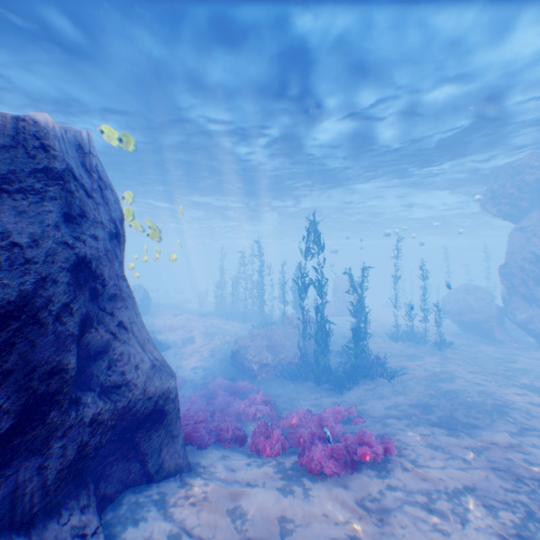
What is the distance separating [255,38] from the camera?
9.65m

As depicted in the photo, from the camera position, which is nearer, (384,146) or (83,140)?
(83,140)

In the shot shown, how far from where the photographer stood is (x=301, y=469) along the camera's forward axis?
19.9 ft

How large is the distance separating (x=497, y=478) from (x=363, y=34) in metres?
13.3

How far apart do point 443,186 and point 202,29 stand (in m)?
23.6

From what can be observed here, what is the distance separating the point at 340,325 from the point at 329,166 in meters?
13.7

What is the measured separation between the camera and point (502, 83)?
1180 centimetres

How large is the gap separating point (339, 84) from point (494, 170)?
1615 centimetres

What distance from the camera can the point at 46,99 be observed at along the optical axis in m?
13.0

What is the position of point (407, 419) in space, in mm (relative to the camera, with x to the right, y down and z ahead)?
(4495, 4880, 8797)

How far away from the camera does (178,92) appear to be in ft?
40.9

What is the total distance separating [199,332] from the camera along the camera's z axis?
21.2 m

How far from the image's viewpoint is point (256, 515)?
15.2 feet

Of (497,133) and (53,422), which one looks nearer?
(53,422)

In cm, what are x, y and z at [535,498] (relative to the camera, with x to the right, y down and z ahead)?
(502, 432, 511)

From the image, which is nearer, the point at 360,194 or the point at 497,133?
the point at 497,133

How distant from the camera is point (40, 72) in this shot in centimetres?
1133

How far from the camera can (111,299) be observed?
17.0ft

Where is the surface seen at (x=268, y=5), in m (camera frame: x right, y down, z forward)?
(-0.04, -8.31, 8.48)

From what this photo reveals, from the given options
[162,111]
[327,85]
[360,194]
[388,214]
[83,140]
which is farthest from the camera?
[388,214]

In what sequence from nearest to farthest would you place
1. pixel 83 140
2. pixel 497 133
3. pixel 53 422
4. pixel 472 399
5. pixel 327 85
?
pixel 53 422
pixel 83 140
pixel 472 399
pixel 327 85
pixel 497 133

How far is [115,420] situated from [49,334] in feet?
5.55

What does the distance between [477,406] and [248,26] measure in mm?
15071
